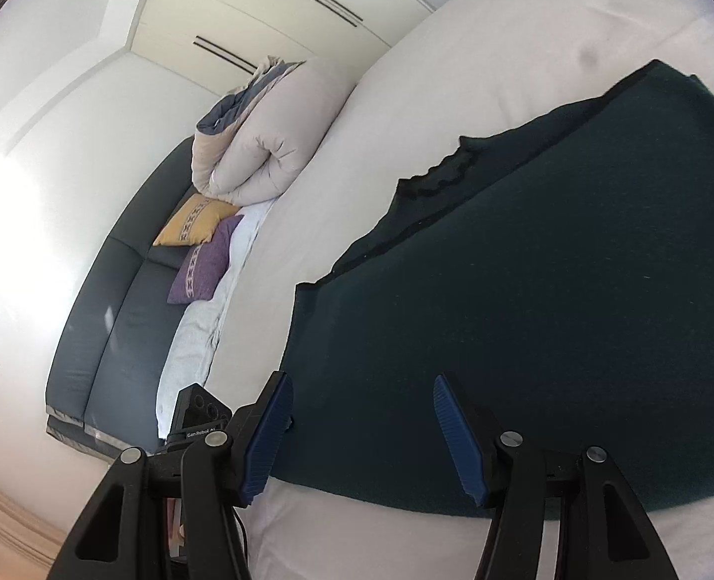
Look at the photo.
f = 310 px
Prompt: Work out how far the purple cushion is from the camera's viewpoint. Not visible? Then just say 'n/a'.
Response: 1.40 meters

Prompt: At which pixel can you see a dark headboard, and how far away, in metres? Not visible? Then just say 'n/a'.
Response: (x=116, y=317), 1.44 meters

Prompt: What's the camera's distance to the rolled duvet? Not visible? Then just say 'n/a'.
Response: 1.09 meters

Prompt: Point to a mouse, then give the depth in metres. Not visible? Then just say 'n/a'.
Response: n/a

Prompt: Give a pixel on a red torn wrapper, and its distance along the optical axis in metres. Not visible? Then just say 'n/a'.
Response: n/a

